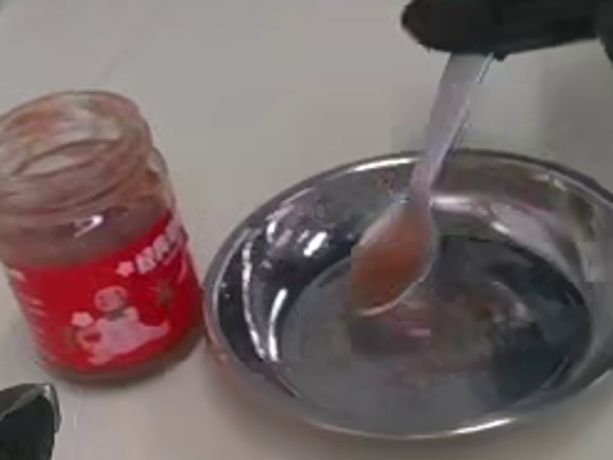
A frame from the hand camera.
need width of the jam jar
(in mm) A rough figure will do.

In reality, the jam jar is 52mm wide.

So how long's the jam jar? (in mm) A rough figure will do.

Lengthwise, the jam jar comes in at around 90mm.

